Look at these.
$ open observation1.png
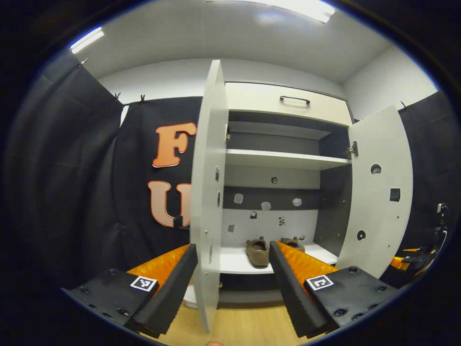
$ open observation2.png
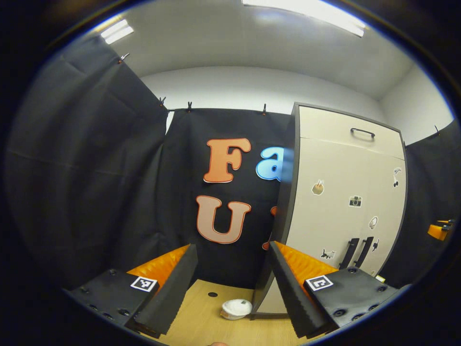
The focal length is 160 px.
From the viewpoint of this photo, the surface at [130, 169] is 27in away.
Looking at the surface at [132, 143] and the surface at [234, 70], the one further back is the surface at [234, 70].
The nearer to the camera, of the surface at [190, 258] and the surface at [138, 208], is the surface at [190, 258].
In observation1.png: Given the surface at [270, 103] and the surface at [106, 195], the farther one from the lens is the surface at [106, 195].
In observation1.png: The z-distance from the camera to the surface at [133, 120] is 37in.
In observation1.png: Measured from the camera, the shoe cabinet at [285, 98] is 18in away.
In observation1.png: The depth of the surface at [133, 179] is 34in.
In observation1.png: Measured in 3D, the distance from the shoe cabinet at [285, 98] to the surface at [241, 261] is 30in.
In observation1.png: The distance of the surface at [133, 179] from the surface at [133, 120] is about 20in.
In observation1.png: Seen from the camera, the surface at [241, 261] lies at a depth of 22in.
